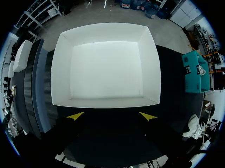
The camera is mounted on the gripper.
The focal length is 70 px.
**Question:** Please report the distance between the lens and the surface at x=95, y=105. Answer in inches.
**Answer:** 9.5 inches

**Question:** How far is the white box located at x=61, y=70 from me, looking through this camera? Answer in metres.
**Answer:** 0.267 metres

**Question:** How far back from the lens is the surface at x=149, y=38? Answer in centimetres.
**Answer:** 21.8 centimetres

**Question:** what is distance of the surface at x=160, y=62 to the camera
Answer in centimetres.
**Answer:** 35.0 centimetres

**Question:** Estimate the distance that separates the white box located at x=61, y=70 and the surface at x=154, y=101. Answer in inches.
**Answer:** 15.6 inches

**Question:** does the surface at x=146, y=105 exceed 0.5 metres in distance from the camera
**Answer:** No

